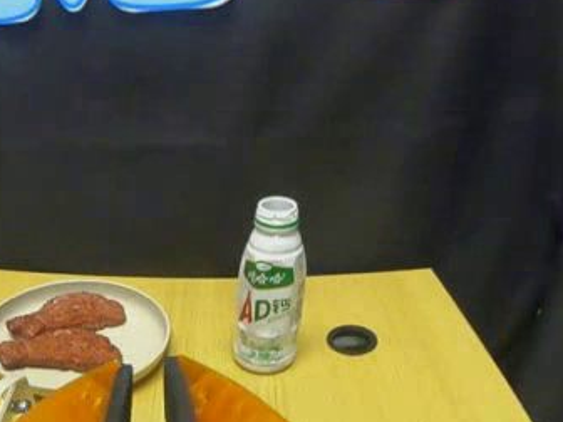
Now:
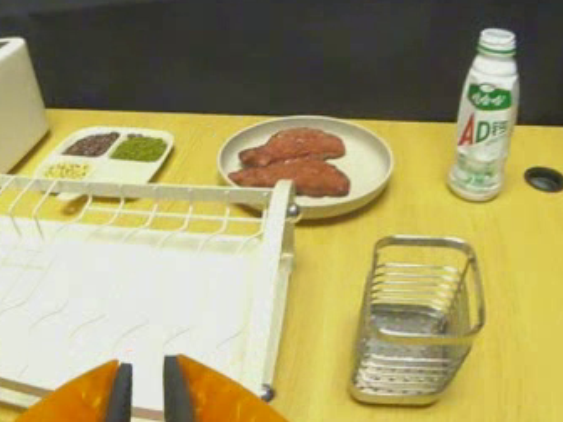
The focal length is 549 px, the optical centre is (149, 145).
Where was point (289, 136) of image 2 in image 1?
[64, 302]
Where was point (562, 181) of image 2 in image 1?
[371, 339]
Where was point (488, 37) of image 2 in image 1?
[265, 210]
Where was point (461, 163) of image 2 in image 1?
[243, 338]
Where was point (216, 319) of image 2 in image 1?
out of view
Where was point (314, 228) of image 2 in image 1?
hidden
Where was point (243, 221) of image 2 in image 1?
out of view
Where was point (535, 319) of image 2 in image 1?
out of view
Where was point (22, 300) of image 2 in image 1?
out of view
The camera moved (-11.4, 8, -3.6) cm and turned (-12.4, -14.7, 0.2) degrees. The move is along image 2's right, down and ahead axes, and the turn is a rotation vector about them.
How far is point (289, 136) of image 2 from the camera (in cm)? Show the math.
Match in image 1: (64, 302)
Lens distortion: too large to triangulate
Depth ~ 65.0 cm
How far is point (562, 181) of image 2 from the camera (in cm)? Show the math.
Match in image 1: (371, 339)
Lens distortion: too large to triangulate
Depth ~ 48.6 cm
